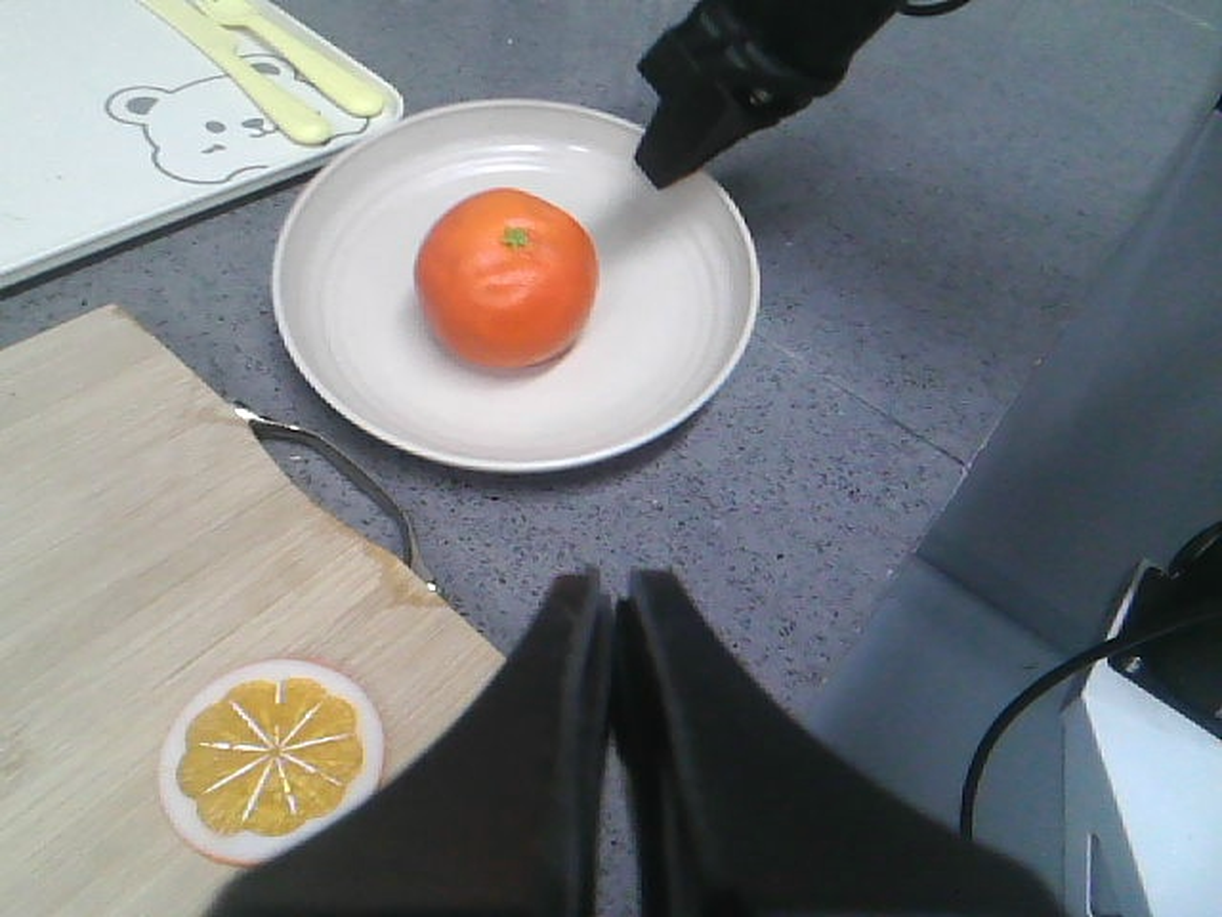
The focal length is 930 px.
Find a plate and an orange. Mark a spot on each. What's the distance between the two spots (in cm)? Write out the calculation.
Plate: at (659, 344), depth ~ 42.4 cm
Orange: at (506, 266), depth ~ 35.8 cm
Gap in the image plane ~ 6.7 cm
Depth gap = 42.4 - 35.8 = 6.6 cm
Total distance = sqrt(gap in the image plane**2 + depth gap**2) = sqrt(6.7**2 + 6.6**2) = 9.4 cm
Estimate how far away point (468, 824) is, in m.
0.065
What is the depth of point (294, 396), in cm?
36.9
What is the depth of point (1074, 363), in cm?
108.8
